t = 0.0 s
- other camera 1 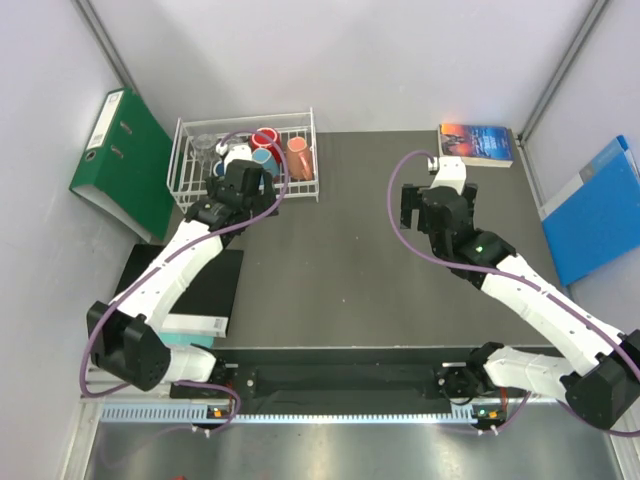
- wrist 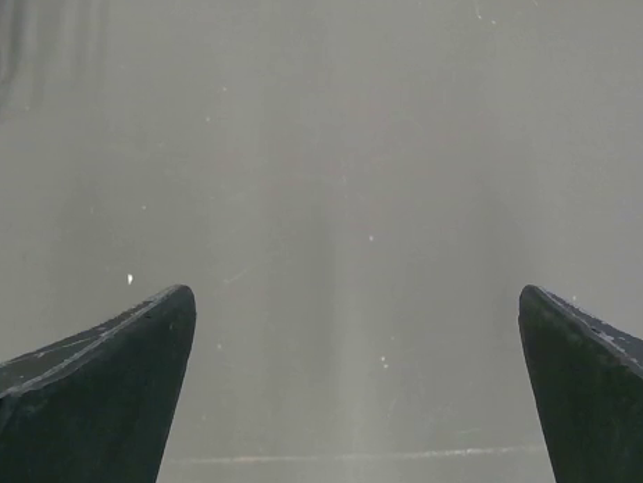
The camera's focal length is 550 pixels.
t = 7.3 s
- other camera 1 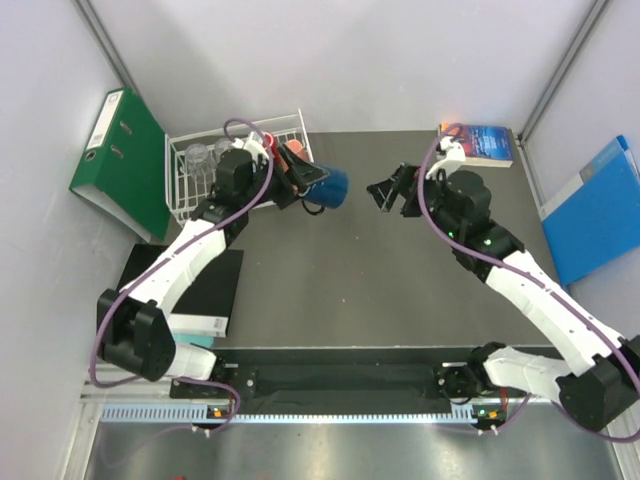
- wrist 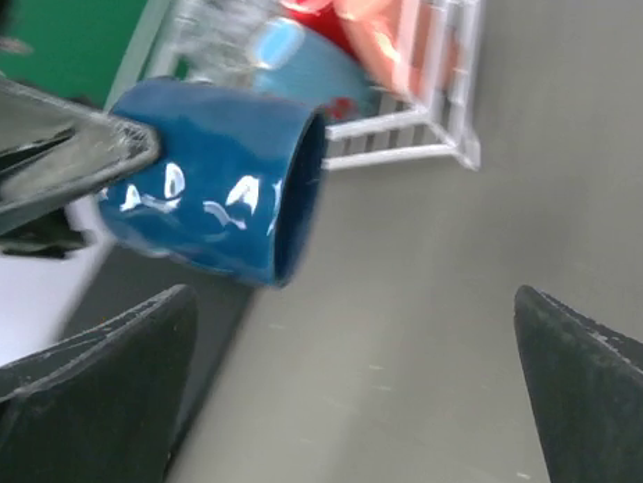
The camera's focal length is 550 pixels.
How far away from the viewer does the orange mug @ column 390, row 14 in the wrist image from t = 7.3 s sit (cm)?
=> 42.0
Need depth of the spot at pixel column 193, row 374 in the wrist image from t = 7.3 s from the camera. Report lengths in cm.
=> 60.0
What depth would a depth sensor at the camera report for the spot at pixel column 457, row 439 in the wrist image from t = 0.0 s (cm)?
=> 35.0
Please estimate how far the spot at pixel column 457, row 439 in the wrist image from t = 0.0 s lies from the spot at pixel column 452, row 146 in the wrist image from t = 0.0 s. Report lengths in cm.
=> 20.7
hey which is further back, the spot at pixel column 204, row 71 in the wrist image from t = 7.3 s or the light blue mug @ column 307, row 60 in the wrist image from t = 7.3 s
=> spot at pixel column 204, row 71 in the wrist image from t = 7.3 s
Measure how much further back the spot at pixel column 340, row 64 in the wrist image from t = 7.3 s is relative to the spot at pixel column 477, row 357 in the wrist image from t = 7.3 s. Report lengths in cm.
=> 7.5
